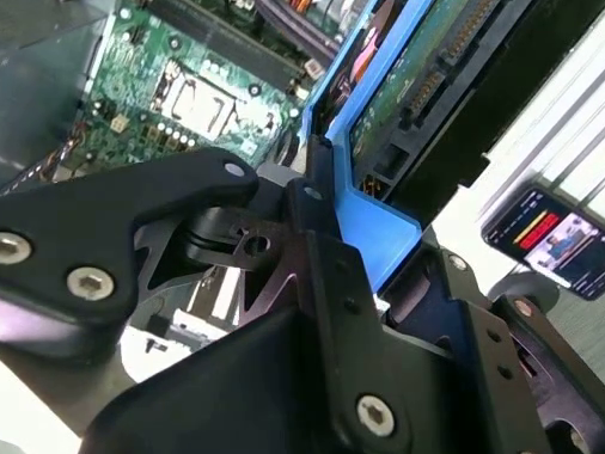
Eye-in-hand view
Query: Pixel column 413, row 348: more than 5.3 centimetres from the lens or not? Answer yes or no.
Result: Yes
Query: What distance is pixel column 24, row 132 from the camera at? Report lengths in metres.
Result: 0.359 metres
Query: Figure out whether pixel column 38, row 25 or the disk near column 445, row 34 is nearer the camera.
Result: The disk near column 445, row 34
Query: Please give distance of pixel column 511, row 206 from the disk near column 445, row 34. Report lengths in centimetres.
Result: 37.8 centimetres
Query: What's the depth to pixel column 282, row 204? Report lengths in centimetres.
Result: 11.7 centimetres
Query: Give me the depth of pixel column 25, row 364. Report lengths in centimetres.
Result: 6.5 centimetres
